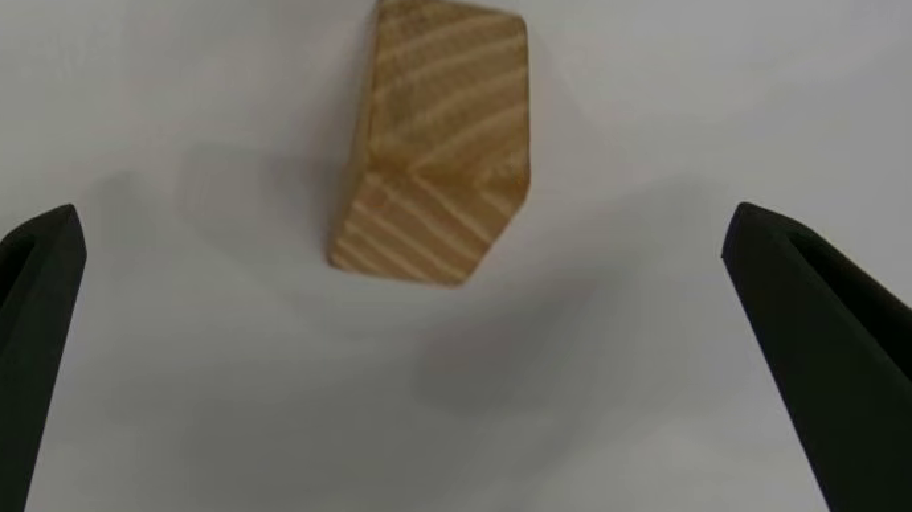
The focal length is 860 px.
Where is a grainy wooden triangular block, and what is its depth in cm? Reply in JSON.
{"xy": [437, 136], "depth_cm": 12.7}
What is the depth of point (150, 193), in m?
0.15
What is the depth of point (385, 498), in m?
0.17
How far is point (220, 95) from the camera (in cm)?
14.4
